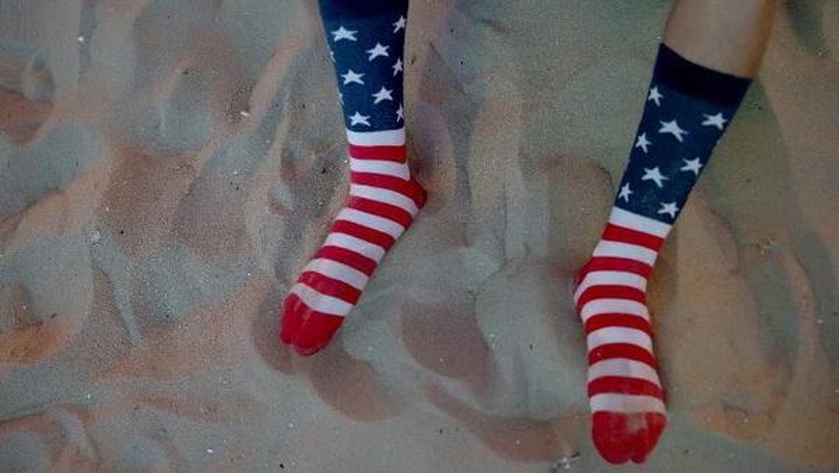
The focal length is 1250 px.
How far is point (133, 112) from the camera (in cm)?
164.5
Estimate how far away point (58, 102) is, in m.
1.665
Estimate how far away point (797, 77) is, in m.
1.500
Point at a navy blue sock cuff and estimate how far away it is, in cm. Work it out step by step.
Pixel: (698, 79)
Edges: (656, 63), (744, 94)
Apparent span = sqrt((744 - 656)**2 + (94 - 63)**2) = 93 px
Physical span ~ 9.6 cm
Depth = focal length * physical span / apparent span = 1250 * 9.6 / 93 = 129.0 cm
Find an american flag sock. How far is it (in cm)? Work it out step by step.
Pixel: (638, 244)
Edges: (601, 454), (688, 62)
Apparent span = sqrt((688 - 601)**2 + (454 - 62)**2) = 402 px
Physical span ~ 43.5 cm
Depth = focal length * physical span / apparent span = 1250 * 43.5 / 402 = 135.3 cm
